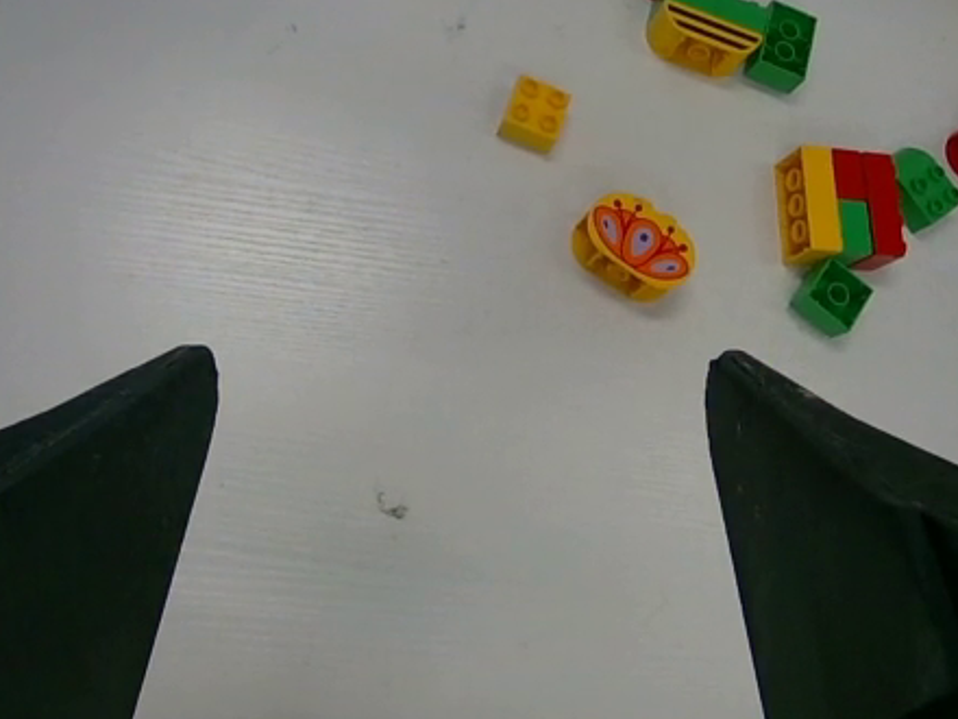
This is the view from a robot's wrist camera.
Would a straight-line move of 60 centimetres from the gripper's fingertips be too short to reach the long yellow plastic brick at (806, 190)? no
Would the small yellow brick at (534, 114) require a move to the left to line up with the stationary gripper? yes
